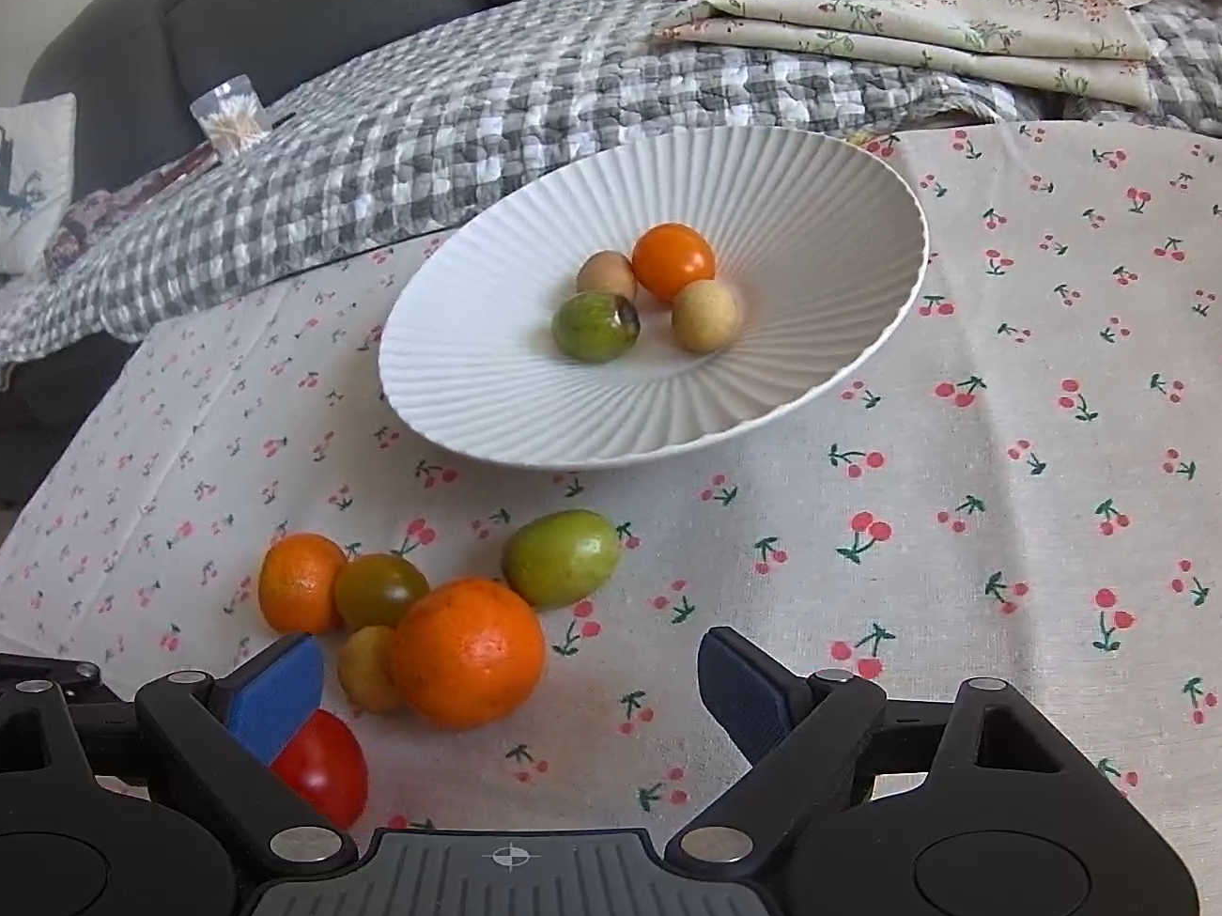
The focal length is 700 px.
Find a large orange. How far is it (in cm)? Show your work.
Pixel: (468, 654)
Edge pixels: (396, 689), (538, 618)
Size in pixels = √((538 - 396)² + (689 - 618)²) = 159 px
Actual size ≈ 4.3 cm
Distance from the camera = focal length × actual size / size in pixels = 700 × 4.3 / 159 = 18.9 cm
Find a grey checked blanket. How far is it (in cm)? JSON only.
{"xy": [418, 132], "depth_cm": 43.0}
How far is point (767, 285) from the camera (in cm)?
25.2
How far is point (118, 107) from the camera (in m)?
1.024
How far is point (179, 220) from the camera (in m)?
0.547
